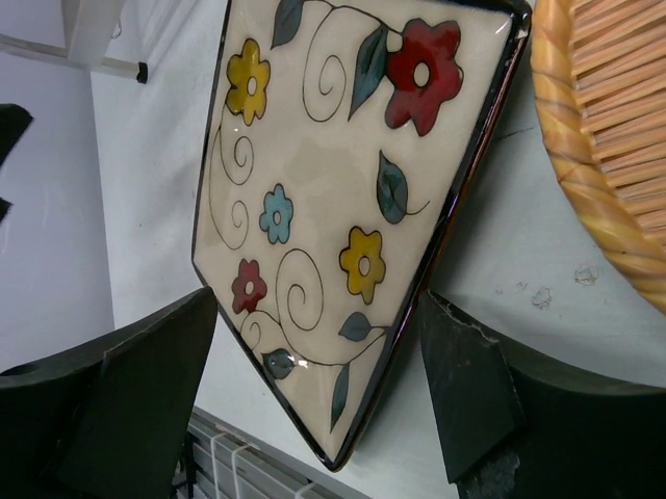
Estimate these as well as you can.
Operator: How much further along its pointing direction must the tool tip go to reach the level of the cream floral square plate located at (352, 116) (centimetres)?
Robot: 8.4
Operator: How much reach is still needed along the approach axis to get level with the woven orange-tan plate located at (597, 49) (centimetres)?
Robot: 2.1
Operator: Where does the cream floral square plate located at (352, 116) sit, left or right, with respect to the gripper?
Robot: right
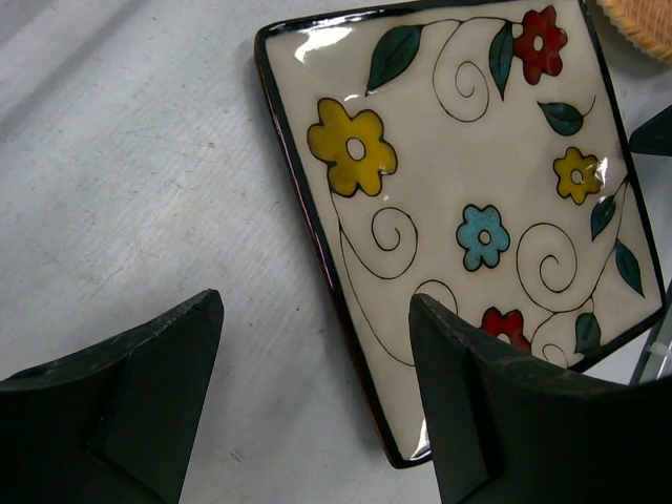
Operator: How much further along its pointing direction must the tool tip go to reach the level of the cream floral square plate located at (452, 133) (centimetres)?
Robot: 10.8
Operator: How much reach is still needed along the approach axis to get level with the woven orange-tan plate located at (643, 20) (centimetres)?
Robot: 21.0
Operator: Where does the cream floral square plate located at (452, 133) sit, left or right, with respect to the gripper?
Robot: right
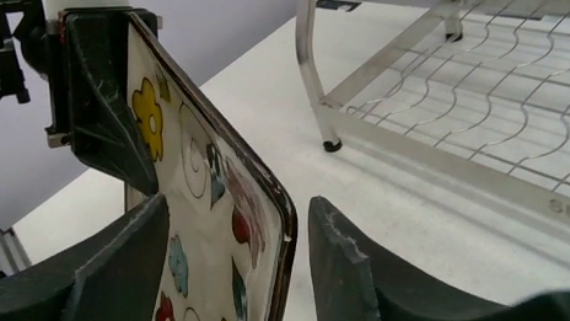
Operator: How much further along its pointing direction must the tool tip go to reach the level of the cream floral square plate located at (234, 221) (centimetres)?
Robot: 1.6
